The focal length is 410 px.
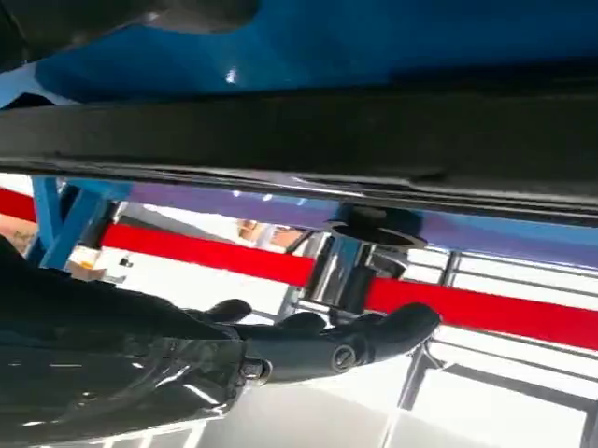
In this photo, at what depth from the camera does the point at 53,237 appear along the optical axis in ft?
1.534

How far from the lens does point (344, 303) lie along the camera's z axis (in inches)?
16.64

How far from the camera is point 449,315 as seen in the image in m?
0.397

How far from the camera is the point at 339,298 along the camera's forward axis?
16.70 inches

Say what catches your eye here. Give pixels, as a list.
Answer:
- red belt (506, 313)

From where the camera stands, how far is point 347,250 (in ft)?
1.427

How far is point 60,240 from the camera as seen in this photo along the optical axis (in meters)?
0.471

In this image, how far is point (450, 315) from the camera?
0.396 metres
